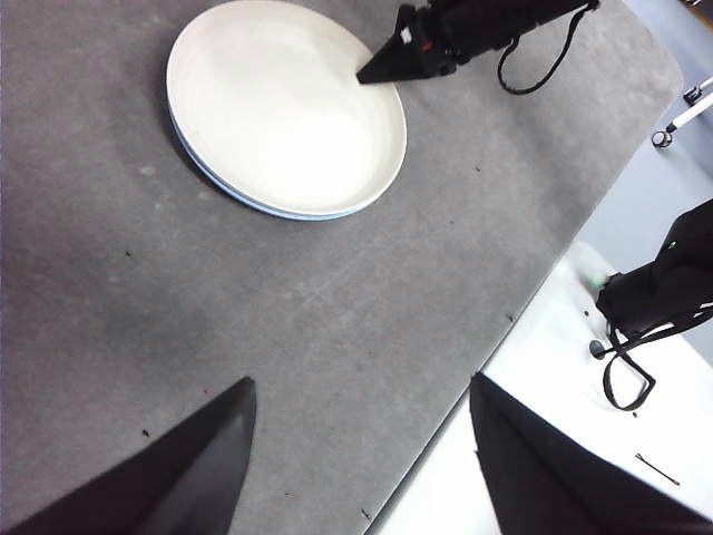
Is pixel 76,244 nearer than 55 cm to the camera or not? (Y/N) Y
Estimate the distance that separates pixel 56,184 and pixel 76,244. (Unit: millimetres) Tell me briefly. In the real scene, pixel 56,184 and pixel 76,244 are separated by 47 mm, point to point.
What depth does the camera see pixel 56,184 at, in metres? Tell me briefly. Along the camera's viewing axis, pixel 56,184 is 0.350 m out.
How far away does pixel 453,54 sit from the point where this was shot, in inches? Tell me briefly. Pixel 453,54 sits 18.2 in from the camera.
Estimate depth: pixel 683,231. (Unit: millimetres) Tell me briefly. The distance from the camera to pixel 683,231 is 451 mm.
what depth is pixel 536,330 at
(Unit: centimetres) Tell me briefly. Pixel 536,330 sits 48.1 cm from the camera.
